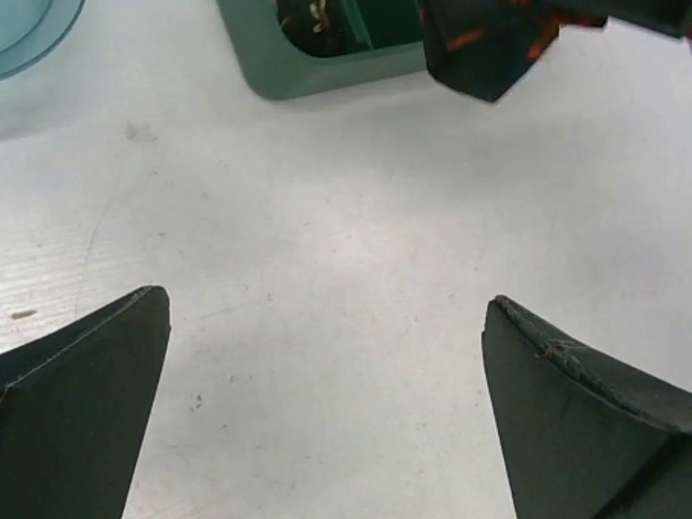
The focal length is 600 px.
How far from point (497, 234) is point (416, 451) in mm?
186

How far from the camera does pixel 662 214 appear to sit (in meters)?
0.60

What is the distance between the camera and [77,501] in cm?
10.2

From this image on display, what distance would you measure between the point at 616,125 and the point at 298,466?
1.461 ft

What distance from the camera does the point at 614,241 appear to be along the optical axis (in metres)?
0.56

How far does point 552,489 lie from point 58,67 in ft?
1.23

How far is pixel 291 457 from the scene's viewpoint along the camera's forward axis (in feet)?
1.29

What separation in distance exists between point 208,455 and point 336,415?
89 mm

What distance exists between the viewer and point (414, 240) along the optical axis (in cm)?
46.1

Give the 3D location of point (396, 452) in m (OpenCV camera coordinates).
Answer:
(0.035, 0.135, 0.427)

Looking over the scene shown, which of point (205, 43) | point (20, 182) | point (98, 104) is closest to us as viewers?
point (20, 182)

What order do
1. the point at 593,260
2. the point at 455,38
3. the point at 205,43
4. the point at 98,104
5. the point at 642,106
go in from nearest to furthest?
the point at 455,38 < the point at 98,104 < the point at 205,43 < the point at 593,260 < the point at 642,106

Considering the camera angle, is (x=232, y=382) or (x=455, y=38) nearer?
(x=455, y=38)

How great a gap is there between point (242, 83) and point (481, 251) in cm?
22.9

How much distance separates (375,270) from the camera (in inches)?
17.41

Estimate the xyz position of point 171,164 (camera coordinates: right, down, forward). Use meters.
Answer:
(-0.113, -0.062, 0.388)

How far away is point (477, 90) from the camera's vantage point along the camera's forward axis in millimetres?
270

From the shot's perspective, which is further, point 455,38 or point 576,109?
point 576,109

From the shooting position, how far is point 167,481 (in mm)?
358

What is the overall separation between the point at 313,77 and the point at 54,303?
0.675ft

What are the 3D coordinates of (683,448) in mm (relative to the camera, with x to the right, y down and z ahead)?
(34, 19, 61)

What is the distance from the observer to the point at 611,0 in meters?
0.23
